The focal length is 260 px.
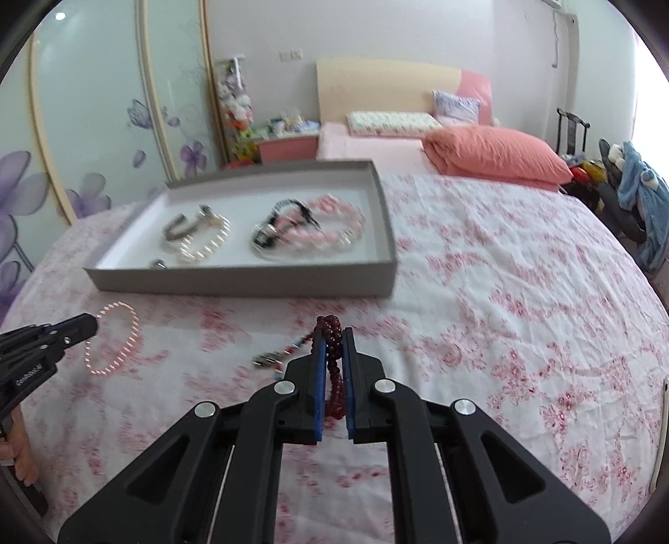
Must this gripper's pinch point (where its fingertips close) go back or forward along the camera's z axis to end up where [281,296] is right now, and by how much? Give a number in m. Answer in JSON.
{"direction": "forward", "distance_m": 0.061}

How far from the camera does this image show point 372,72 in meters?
1.549

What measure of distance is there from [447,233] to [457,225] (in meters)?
0.022

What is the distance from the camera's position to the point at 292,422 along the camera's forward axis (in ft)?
0.209

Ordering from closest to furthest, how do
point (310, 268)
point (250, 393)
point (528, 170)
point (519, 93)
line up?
point (250, 393)
point (310, 268)
point (528, 170)
point (519, 93)

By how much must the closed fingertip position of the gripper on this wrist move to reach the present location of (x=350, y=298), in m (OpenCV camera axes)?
(0.011, -0.016, 0.060)

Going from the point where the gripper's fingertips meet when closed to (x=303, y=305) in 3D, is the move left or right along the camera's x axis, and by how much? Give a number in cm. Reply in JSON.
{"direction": "left", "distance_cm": 2.4}

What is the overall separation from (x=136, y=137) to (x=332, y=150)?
44.47 inches

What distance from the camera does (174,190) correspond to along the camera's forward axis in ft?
1.114

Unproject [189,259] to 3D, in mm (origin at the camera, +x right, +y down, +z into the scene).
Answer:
(-144, -12, 228)

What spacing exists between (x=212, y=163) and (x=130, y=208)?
1731 millimetres

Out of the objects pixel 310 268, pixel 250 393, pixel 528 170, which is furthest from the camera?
pixel 528 170

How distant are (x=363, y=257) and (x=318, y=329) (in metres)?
0.113

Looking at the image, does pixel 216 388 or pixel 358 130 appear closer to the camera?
pixel 216 388

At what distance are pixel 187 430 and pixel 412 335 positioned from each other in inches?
5.69

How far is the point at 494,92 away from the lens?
156.6cm

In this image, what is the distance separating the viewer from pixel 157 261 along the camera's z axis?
0.229 m

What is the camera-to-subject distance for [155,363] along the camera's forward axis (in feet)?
0.492

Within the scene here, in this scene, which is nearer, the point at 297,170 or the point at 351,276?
the point at 351,276

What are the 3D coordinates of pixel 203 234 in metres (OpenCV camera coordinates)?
(-0.149, -0.042, 0.265)

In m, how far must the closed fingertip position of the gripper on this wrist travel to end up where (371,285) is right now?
0.061

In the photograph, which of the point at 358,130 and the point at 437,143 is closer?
the point at 437,143

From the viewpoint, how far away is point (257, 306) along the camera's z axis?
18.8 cm

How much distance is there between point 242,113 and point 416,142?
1.320 m

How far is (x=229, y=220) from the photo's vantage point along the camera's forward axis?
0.282 metres

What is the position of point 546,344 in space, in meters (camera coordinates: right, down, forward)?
(0.161, 0.055, 0.141)

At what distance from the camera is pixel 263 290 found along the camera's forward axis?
186 mm
